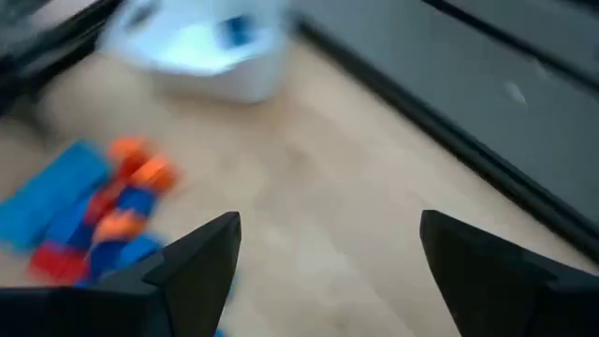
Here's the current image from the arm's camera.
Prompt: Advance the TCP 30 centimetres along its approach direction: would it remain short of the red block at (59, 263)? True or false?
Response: False.

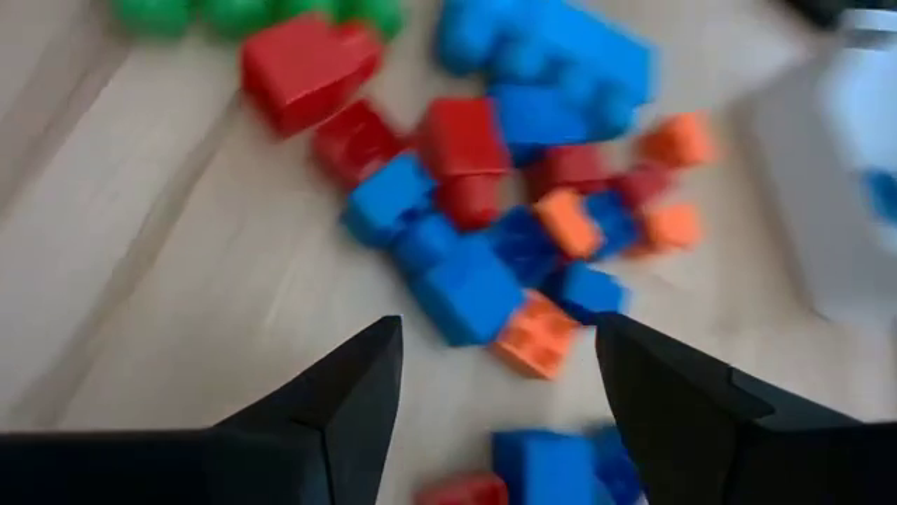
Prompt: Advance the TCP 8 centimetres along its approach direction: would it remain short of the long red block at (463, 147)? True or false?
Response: True.

